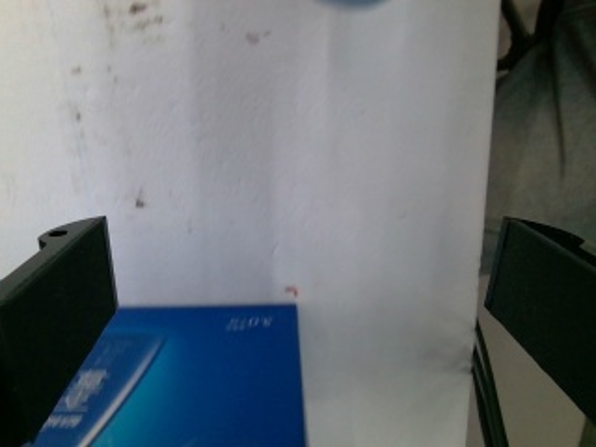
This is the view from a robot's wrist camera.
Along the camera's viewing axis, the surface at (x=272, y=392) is 22 cm out.
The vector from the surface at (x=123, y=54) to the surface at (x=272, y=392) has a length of 24 cm.
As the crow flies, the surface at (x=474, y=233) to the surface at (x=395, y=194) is 7 cm.
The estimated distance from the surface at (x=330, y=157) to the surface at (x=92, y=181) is 18 cm.
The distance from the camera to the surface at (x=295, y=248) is 31 cm.
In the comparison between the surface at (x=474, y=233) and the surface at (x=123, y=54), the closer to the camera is the surface at (x=123, y=54).
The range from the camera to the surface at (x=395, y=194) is 31 cm.
